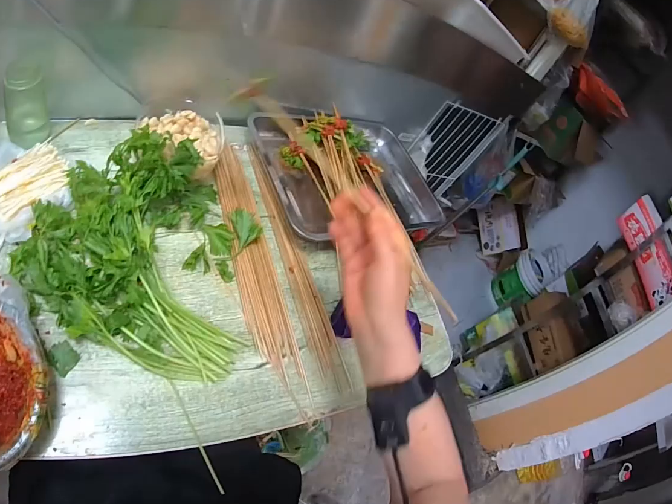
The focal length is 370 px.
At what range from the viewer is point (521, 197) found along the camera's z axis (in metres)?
2.041

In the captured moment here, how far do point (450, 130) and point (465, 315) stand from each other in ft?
4.273

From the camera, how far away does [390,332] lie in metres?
0.355

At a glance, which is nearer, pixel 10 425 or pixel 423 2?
pixel 10 425

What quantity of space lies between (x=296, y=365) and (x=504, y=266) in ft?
7.084

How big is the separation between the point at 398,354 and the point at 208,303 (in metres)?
0.260

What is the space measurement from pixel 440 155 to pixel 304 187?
0.548 metres

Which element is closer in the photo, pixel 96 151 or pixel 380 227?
pixel 380 227

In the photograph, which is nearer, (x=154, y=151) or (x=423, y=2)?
(x=154, y=151)

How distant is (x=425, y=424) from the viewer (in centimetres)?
34.2

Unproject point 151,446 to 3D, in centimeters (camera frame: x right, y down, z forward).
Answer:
(-19.2, 22.7, 34.2)

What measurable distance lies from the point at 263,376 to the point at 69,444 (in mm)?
256

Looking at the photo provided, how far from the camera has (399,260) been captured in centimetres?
36.0

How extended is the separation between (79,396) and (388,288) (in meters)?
0.356

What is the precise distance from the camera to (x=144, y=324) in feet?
1.298

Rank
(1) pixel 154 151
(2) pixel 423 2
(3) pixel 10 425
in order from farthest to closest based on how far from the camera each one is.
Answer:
(2) pixel 423 2
(1) pixel 154 151
(3) pixel 10 425

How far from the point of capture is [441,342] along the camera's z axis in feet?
2.182

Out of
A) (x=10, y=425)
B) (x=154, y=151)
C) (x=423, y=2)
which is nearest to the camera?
(x=10, y=425)

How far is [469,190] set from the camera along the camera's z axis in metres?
1.798

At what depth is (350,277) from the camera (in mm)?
399

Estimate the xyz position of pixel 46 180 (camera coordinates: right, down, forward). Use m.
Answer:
(-0.386, -0.095, 0.385)

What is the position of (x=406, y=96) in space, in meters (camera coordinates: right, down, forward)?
(0.237, -0.462, 1.067)

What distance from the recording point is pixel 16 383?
0.274 metres
